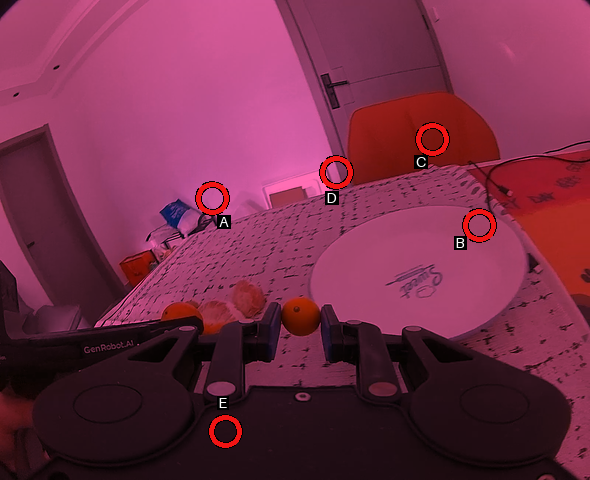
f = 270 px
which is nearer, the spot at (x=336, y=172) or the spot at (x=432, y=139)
The spot at (x=432, y=139) is closest.
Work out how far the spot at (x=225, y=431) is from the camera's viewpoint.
Somewhere near 1.7 in.
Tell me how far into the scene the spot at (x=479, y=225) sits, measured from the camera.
9.7 in from the camera.
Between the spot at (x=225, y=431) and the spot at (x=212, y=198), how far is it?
About 83.5 in.
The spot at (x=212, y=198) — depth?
Somewhere near 79.4 in.
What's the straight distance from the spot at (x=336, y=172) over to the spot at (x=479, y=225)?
About 62.7 in apart.
